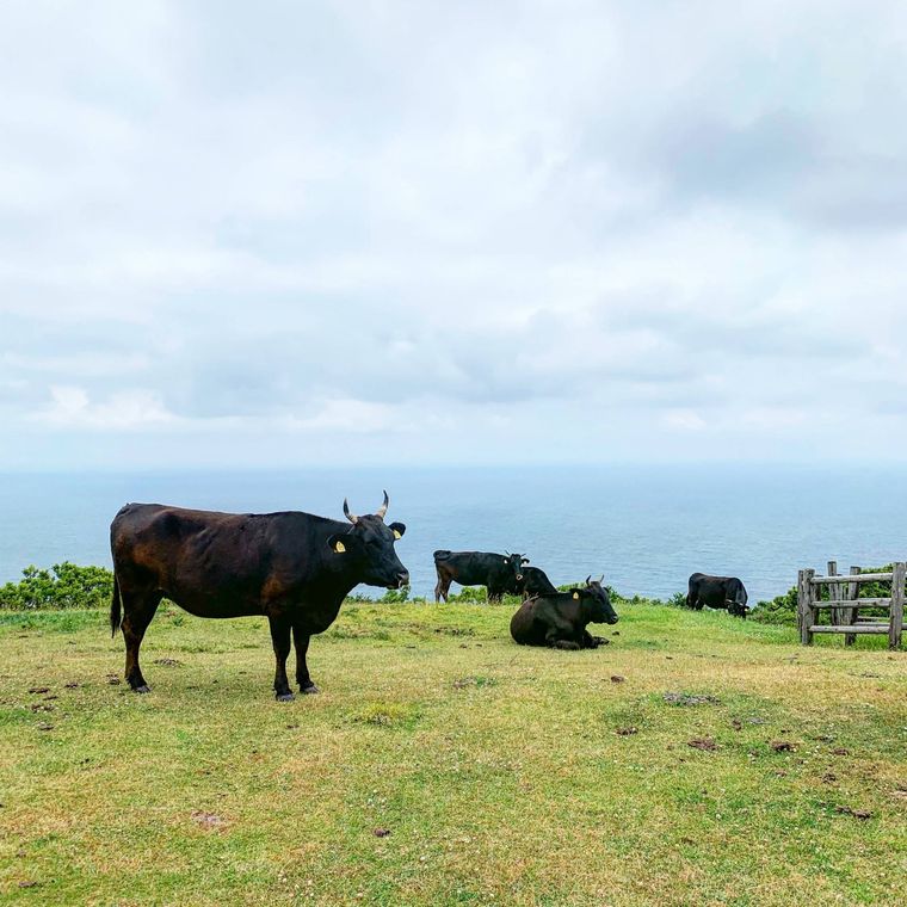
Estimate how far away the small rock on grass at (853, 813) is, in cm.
612.1
